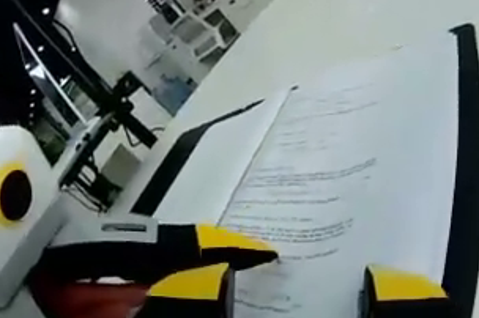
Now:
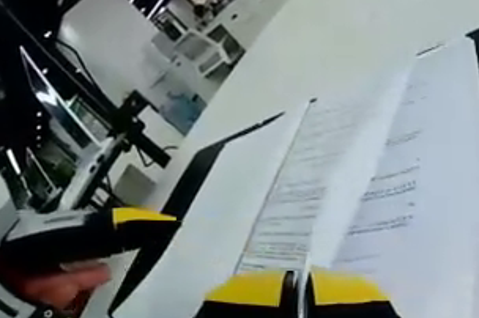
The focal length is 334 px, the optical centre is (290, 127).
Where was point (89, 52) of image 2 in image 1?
[85, 32]
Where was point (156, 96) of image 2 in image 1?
[150, 78]
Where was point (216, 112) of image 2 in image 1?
[203, 96]
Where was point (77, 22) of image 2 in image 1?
[76, 2]
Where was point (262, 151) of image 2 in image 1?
[241, 136]
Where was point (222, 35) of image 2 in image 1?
[219, 19]
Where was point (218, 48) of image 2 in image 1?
[214, 32]
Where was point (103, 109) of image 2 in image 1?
[93, 89]
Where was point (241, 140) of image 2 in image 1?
[223, 124]
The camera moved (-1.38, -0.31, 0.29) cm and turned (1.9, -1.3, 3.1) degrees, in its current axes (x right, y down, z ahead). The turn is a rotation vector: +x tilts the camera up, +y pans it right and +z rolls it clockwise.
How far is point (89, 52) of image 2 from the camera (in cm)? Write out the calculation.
Match in image 1: (85, 32)
Lens distortion: too large to triangulate
Depth: about 379.9 cm
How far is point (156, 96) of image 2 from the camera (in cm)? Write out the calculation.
Match in image 1: (150, 78)
Lens distortion: too large to triangulate
Depth: about 416.6 cm
